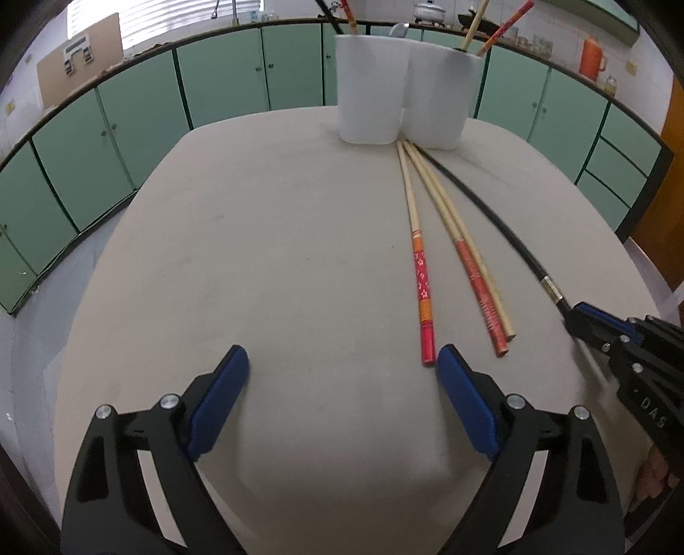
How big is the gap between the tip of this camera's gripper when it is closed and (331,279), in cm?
3.9

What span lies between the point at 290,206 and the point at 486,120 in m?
1.635

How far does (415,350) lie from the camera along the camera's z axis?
120 mm

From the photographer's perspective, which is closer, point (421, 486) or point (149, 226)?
point (421, 486)

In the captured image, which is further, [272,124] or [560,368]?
[272,124]

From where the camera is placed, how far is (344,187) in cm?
20.0

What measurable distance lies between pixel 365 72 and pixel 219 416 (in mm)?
270

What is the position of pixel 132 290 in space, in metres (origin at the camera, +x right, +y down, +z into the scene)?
(-0.146, 0.007, 0.139)

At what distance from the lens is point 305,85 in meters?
1.349

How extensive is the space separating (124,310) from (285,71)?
167.3 cm

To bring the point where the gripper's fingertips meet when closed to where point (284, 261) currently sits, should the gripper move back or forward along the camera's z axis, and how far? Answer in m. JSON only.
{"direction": "forward", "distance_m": 0.022}

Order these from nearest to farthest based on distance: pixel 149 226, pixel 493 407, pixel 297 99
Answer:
pixel 493 407
pixel 149 226
pixel 297 99

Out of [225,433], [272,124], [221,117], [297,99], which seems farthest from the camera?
[297,99]

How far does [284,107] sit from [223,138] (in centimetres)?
143.1

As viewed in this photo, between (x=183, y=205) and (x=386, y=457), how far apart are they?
23.5cm

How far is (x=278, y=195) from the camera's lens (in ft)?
0.637

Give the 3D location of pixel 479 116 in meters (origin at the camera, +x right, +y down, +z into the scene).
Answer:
(0.826, -1.000, 1.219)

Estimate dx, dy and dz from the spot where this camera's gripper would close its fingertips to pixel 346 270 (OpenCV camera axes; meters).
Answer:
(0.002, -0.040, 0.018)

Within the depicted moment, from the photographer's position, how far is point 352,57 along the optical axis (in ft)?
0.564

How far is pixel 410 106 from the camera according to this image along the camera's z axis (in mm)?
225

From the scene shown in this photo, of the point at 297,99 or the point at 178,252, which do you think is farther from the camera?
the point at 297,99

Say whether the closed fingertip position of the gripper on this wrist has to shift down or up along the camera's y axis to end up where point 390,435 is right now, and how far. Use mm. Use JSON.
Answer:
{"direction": "down", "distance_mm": 30}

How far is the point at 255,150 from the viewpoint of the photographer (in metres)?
0.249

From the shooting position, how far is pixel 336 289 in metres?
0.141

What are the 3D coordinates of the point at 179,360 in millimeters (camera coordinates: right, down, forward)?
(-85, 41, 113)

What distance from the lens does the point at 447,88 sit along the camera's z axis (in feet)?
0.636

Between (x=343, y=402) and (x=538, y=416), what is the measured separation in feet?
0.258
